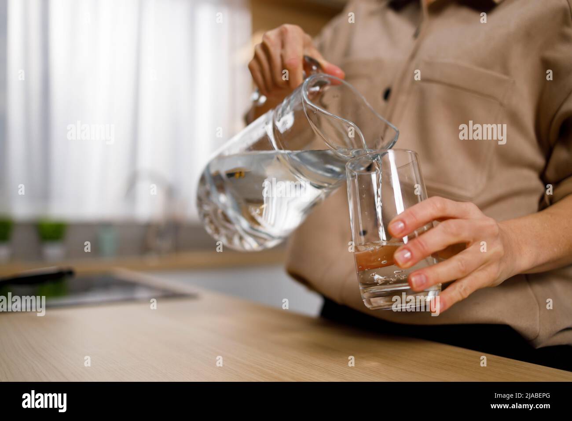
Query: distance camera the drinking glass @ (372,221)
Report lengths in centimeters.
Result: I'd say 60.3 cm.
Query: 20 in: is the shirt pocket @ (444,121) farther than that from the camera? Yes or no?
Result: Yes
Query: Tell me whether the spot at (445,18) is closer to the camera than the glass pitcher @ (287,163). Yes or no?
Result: No
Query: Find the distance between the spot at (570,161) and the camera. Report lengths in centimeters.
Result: 71.3 cm.
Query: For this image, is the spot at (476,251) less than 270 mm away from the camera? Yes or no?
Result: No
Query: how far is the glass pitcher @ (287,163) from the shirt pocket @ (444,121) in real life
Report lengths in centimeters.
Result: approx 18.3 cm
